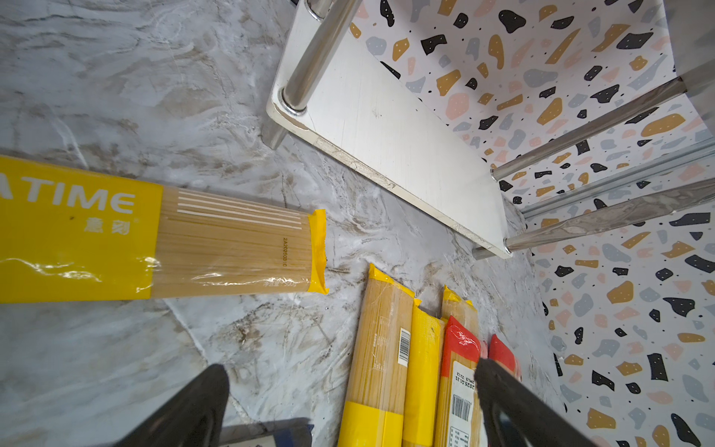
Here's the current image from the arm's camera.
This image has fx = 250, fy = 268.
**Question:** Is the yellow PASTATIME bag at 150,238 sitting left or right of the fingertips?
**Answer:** left

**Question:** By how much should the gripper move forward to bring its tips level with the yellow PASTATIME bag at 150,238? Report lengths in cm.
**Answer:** 10.3 centimetres

